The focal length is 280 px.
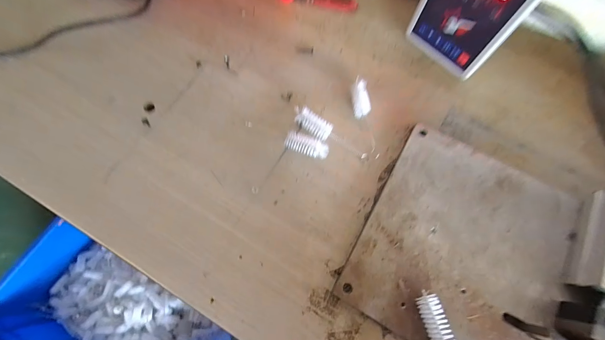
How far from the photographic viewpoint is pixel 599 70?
371 mm

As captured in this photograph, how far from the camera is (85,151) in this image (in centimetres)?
32.7

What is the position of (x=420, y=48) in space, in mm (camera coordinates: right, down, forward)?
(166, -170, 387)

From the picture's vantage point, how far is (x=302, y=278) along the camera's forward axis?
0.287 metres

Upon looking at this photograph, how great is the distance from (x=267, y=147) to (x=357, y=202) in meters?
0.126

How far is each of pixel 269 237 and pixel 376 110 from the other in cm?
20.7

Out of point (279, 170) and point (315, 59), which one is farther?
point (315, 59)

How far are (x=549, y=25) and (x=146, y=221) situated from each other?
551mm

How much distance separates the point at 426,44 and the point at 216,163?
0.325 metres

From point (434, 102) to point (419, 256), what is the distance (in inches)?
7.90

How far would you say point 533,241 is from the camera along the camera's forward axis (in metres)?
0.295

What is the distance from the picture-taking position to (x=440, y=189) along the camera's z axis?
1.015 ft

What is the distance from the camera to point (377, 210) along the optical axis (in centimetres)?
30.2

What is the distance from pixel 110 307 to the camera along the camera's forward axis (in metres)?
0.763

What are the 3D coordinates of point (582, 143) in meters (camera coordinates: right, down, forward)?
(0.351, -0.034, 0.345)

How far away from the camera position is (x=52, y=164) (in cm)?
31.9

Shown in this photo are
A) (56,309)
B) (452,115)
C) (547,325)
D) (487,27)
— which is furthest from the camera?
(56,309)

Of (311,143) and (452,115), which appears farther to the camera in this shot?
(452,115)

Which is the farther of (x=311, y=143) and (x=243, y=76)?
(x=243, y=76)

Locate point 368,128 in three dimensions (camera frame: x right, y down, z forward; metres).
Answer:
(0.082, -0.052, 0.346)

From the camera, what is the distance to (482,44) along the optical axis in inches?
12.79

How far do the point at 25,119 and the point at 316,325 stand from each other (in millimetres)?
427

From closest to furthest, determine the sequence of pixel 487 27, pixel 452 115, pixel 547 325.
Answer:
pixel 547 325, pixel 487 27, pixel 452 115
